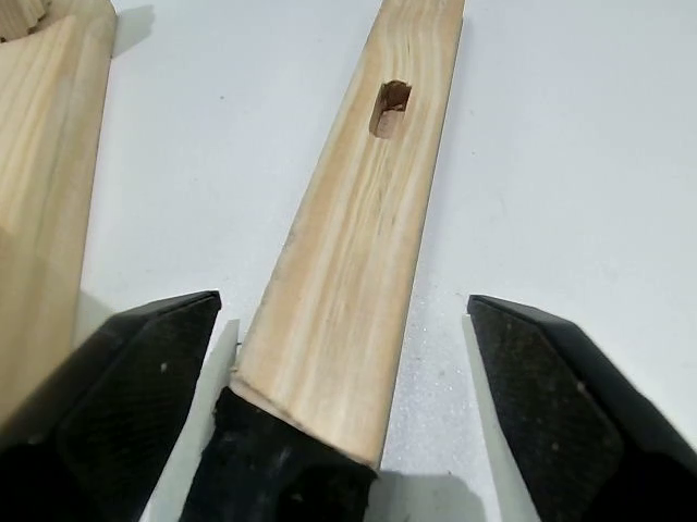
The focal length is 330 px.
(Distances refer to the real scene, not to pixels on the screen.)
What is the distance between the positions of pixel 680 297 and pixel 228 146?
0.172 meters

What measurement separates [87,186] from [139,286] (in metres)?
0.058

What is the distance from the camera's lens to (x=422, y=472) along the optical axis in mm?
85

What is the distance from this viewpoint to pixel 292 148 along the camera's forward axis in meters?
0.140

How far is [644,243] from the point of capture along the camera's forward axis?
111 millimetres

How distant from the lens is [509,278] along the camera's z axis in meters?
0.107

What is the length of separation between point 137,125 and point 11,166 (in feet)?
0.170

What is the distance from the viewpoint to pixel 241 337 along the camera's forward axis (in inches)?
4.16

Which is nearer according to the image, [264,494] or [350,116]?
[264,494]

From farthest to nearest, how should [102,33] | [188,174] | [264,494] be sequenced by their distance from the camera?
[102,33] > [188,174] > [264,494]

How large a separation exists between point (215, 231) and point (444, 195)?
0.284ft

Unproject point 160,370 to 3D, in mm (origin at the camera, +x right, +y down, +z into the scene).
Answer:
(-40, 19, 71)

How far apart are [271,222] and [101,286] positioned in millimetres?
62

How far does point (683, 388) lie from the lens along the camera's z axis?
0.090 metres

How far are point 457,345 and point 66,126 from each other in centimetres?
17.6

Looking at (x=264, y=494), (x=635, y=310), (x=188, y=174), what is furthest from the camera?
(x=188, y=174)

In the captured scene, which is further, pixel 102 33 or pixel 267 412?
pixel 102 33

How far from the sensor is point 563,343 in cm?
6.4

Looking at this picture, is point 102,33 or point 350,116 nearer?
point 350,116

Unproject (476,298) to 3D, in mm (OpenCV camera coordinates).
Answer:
(39, 6, 99)

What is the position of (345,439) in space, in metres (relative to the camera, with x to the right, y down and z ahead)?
(0.000, 0.035, 0.073)

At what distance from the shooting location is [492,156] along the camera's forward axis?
13.0 cm

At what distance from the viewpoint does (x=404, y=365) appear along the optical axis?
0.324 ft
